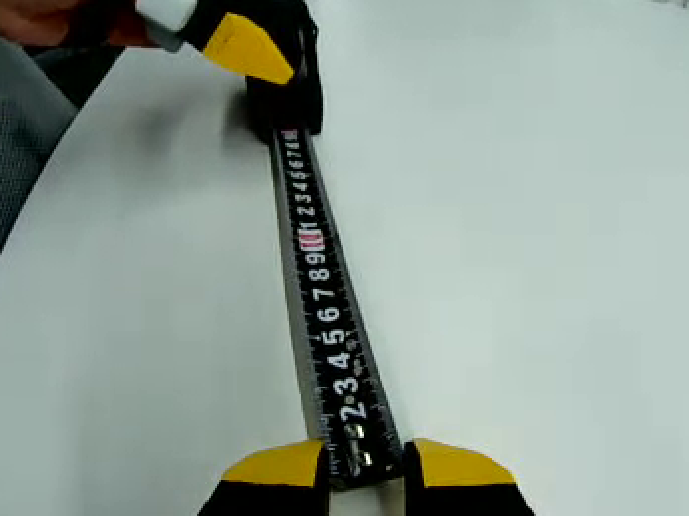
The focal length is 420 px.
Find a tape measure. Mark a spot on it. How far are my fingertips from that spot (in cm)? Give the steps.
Where the fingertips would meet: at (381, 422), depth: about 12.5 cm
Tape measure: at (345, 393), depth: about 12.6 cm
Ahead = object depth - fingertip depth = 12.6 - 12.5 = 0.1 cm
Right of the fingertips: about -1.1 cm
Down from the fingertips: about -1.0 cm
Total distance = sqrt(ahead^2 + right^2 + down^2) = sqrt(0.1^2 + (-1.1)^2 + (-1.0)^2) = 1.5 cm
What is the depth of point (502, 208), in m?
0.200
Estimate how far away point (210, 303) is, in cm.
17.0
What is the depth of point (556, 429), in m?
0.126
